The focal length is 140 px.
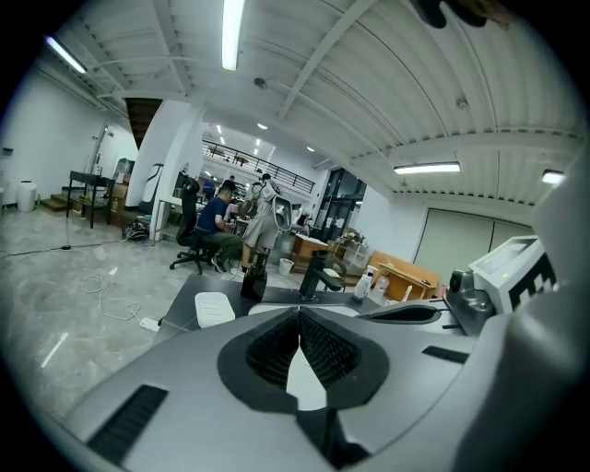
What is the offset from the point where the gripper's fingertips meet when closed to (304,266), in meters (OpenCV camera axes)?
(0.138, 0.549, 2.869)

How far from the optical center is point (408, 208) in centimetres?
324.6

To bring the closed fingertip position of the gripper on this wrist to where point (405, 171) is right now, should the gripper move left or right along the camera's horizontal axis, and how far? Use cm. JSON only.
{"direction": "right", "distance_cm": 190.5}

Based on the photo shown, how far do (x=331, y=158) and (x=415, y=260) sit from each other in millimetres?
3263

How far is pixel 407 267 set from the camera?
286.8 cm

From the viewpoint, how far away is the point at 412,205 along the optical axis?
3.161 metres

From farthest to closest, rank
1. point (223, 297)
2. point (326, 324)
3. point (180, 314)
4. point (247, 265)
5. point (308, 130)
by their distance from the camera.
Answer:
1. point (308, 130)
2. point (247, 265)
3. point (223, 297)
4. point (180, 314)
5. point (326, 324)

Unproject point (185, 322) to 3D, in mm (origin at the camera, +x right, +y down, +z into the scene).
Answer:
(-224, 167, 210)

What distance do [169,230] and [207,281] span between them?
2.651m

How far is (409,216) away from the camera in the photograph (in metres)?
3.206

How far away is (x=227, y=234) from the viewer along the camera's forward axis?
1.723 meters

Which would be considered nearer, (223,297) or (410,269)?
(223,297)

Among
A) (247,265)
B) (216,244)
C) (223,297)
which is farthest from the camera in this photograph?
(247,265)

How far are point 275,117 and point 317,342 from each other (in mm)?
3099

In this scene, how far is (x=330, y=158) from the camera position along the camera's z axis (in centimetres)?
280.7

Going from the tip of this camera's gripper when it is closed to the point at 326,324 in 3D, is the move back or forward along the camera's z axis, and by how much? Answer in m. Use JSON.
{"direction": "back", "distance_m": 0.029}

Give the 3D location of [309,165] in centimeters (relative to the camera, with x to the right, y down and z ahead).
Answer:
(47.0, -306.2, 537.4)

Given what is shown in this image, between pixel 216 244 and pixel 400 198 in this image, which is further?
pixel 400 198

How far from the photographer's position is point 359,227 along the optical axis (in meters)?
4.646

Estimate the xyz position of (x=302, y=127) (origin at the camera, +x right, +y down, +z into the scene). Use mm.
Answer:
(95, -2172, 2287)

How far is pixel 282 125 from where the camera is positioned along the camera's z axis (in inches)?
85.33

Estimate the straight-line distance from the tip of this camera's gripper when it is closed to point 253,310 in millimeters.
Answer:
303

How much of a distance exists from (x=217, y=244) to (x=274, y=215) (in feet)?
2.826

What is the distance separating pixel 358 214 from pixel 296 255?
326.4 centimetres

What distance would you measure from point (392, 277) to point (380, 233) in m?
1.436

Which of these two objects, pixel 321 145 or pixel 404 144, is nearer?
pixel 404 144

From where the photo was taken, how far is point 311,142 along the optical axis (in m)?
2.444
